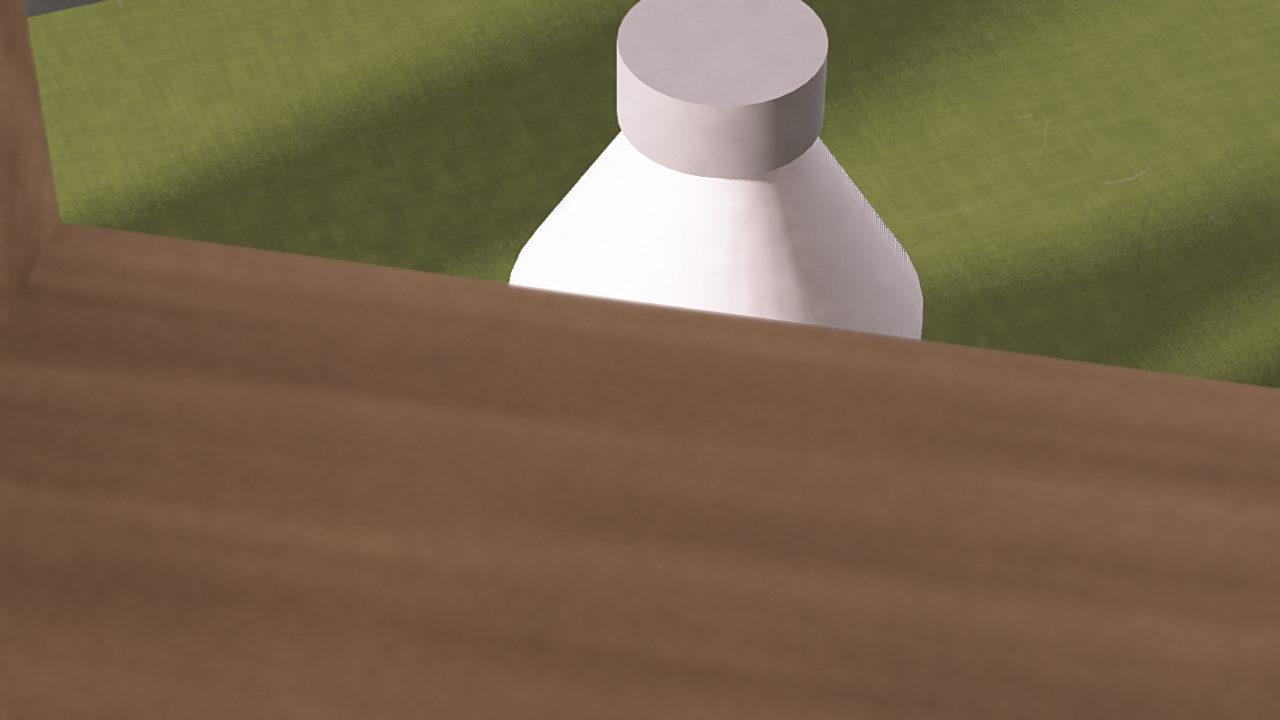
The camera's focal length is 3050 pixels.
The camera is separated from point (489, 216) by 25.7 inches.
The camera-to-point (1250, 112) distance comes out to 26.8 inches.
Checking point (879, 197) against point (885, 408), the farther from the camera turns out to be point (879, 197).
